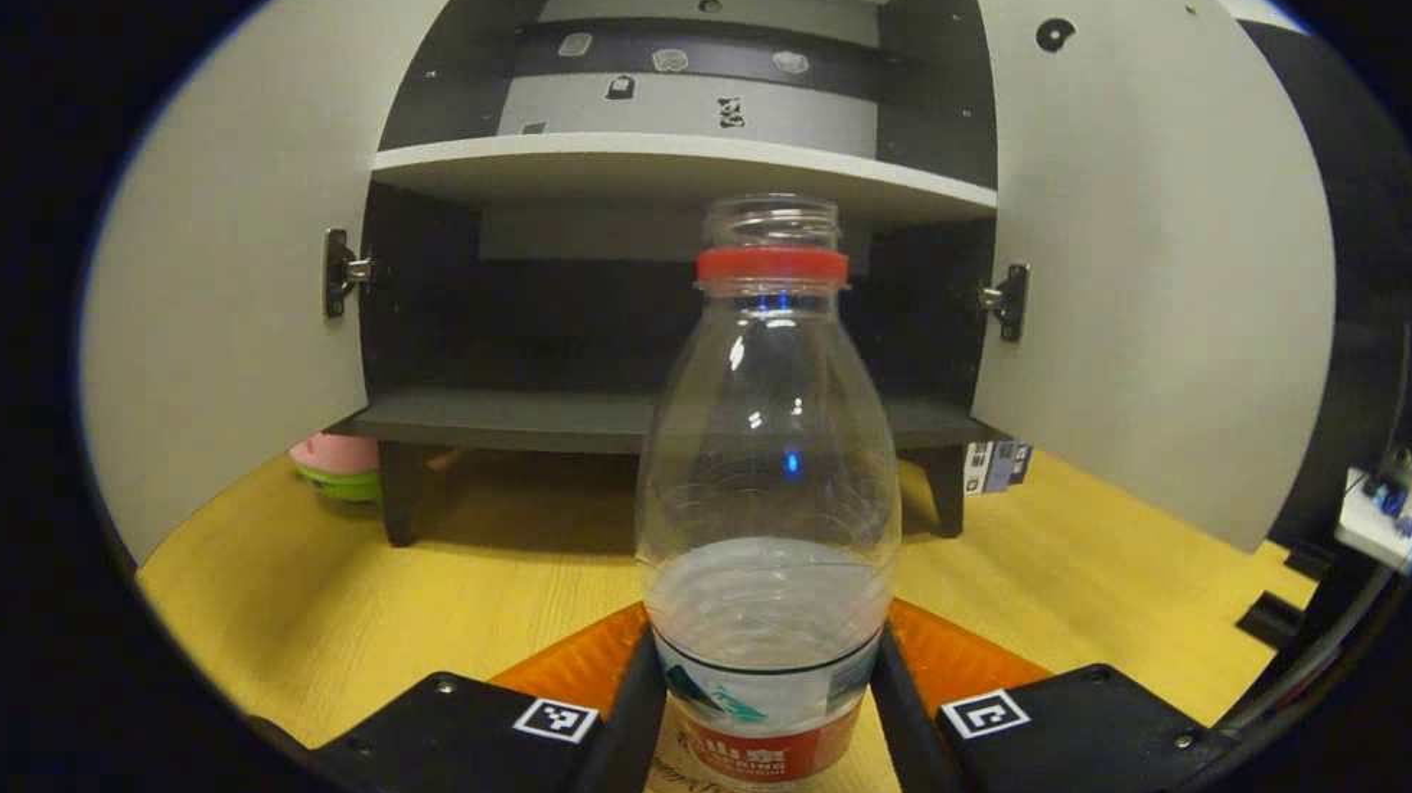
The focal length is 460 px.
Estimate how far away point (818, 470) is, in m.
0.082
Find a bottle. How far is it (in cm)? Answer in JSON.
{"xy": [765, 490], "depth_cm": 8.1}
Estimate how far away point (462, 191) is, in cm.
31.4
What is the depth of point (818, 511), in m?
0.082
